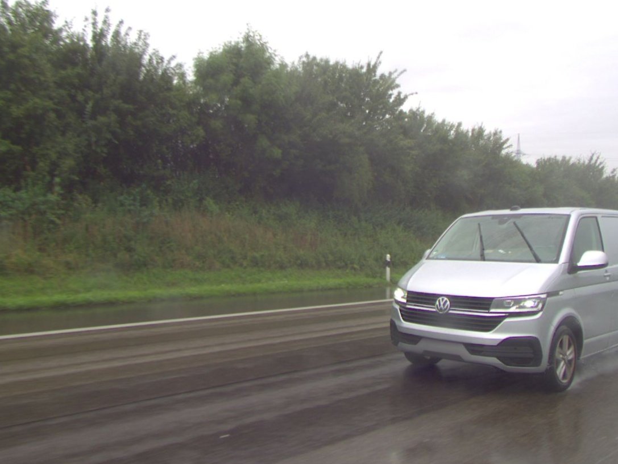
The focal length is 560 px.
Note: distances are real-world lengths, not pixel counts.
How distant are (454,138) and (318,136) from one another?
1192 centimetres

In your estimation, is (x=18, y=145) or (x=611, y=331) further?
(x=18, y=145)

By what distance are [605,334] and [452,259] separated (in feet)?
5.93

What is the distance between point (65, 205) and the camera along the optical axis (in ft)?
61.0

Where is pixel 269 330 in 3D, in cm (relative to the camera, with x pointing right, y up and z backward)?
(-67, -158, -938)

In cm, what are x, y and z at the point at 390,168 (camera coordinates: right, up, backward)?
(458, 342, -3212)

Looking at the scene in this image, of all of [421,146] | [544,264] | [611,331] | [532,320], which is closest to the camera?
[532,320]

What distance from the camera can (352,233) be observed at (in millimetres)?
27019

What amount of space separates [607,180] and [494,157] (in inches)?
843

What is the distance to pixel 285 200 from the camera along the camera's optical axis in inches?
1073

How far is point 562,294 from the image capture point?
585 centimetres

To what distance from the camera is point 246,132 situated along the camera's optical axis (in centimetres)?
2696

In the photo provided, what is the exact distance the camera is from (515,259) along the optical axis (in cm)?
638

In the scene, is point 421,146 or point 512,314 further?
point 421,146

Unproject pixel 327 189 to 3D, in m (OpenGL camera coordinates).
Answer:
(0.93, 2.14, -29.69)

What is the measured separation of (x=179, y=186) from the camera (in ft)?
72.5

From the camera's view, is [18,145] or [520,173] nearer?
[18,145]

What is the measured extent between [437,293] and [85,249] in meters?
13.4

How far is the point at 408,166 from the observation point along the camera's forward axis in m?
31.6

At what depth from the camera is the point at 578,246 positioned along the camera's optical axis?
6.35 meters

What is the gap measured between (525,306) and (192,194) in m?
18.5

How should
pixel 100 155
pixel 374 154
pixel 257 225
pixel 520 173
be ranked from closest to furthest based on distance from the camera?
pixel 100 155, pixel 257 225, pixel 374 154, pixel 520 173

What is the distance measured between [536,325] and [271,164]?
1999cm
